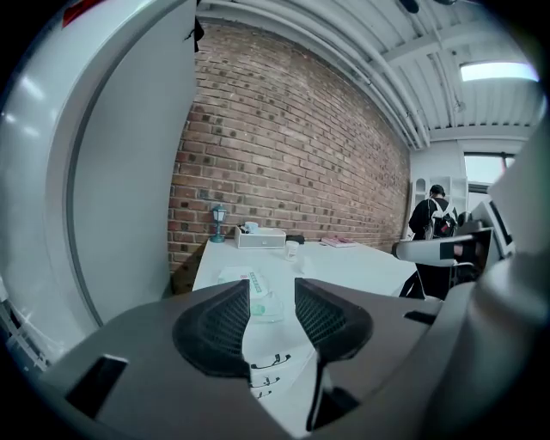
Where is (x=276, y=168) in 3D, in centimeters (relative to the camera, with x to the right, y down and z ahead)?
(1.7, -29.2, 74.3)

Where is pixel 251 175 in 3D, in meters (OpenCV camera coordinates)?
(-0.122, -0.233, 0.693)

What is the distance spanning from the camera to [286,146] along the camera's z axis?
745mm

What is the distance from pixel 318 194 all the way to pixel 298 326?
2.726 feet

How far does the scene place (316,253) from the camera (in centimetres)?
65.9

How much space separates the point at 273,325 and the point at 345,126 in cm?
139.2

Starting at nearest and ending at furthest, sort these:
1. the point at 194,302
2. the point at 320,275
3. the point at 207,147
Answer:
1. the point at 194,302
2. the point at 320,275
3. the point at 207,147

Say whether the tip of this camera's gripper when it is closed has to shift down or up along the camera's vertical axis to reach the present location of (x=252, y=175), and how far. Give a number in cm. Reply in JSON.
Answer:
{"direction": "up", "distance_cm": 28.7}

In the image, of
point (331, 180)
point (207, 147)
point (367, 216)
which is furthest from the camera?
point (367, 216)

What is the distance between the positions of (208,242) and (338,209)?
3.163ft

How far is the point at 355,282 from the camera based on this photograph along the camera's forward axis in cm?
39.3

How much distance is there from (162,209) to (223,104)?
63.6cm

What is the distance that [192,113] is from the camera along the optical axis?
51.0 cm

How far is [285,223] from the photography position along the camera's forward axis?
2.701 feet

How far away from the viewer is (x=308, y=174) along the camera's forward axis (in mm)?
839

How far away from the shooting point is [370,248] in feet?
2.939

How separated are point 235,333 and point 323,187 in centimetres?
97.1

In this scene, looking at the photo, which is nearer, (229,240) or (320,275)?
(320,275)

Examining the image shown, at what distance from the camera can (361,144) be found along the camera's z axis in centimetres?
103.6

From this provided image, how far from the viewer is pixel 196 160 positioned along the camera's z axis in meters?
0.568

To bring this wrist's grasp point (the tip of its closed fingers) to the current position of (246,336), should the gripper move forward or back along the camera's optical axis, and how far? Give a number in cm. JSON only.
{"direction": "forward", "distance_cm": 6.3}

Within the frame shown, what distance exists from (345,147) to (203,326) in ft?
4.222

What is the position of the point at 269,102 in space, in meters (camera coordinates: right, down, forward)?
(-0.025, -0.723, 0.654)

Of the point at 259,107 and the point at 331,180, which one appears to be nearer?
the point at 259,107

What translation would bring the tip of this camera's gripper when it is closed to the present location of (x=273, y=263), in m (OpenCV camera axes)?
(-0.007, 0.123, 0.372)

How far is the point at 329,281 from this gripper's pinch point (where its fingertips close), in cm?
37.2

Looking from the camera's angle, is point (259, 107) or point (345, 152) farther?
point (345, 152)
